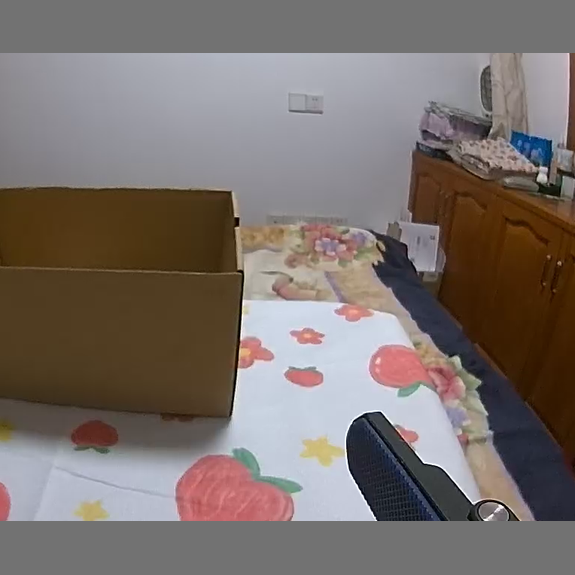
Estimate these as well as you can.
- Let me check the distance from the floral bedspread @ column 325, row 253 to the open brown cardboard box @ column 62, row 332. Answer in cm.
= 119.0
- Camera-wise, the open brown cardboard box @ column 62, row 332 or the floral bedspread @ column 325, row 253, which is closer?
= open brown cardboard box
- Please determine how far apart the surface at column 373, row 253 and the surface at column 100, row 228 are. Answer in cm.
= 108.6
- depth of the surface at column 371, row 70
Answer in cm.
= 207.6
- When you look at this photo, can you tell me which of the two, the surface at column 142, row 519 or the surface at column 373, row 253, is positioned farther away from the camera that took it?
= surface at column 373, row 253
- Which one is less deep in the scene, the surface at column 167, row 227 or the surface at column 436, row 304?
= surface at column 167, row 227
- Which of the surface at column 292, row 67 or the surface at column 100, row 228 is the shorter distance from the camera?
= surface at column 100, row 228
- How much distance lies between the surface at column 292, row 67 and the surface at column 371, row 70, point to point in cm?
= 40.3
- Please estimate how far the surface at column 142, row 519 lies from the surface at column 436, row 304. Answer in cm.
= 106.7
